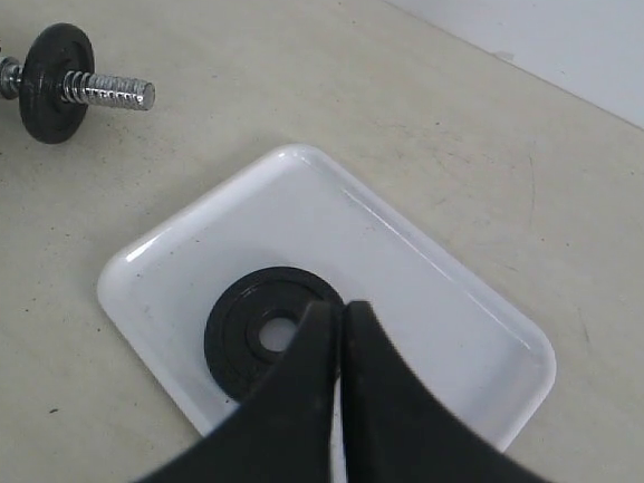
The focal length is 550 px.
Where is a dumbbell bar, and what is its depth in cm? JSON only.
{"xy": [104, 88], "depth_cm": 41.8}
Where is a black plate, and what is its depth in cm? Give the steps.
Pixel: (243, 339)
Opposite edges: (210, 370), (306, 272)
Size in the image = sqrt((306 - 210)^2 + (370 - 272)^2) = 137 px
Physical size ≈ 8.7 cm
Distance = focal length * physical size / size in the image = 550 * 8.7 / 137 = 34.9 cm
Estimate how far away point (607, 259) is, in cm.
41.6
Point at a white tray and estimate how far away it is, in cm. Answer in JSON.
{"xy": [439, 317], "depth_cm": 37.7}
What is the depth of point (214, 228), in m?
0.412
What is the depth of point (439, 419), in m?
0.073
